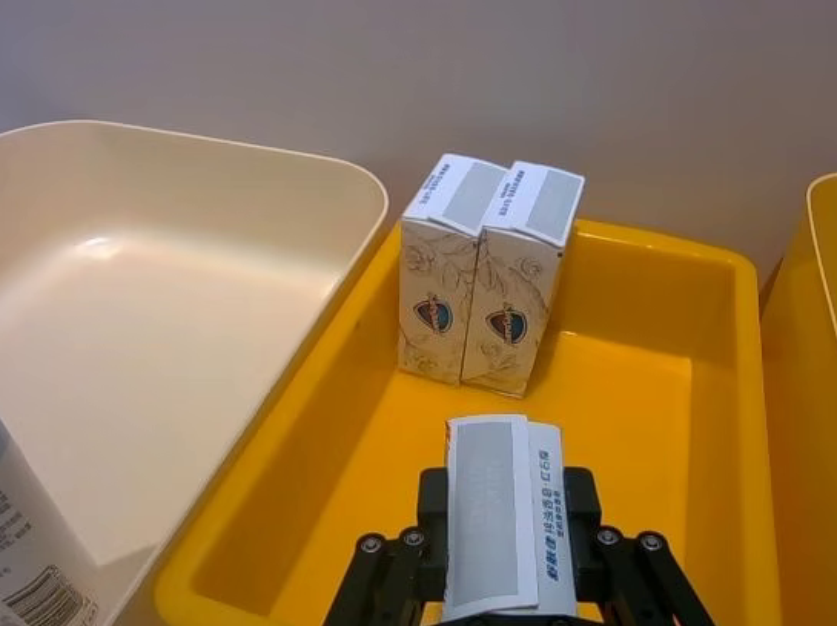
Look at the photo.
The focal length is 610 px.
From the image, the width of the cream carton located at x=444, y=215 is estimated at 3 cm.
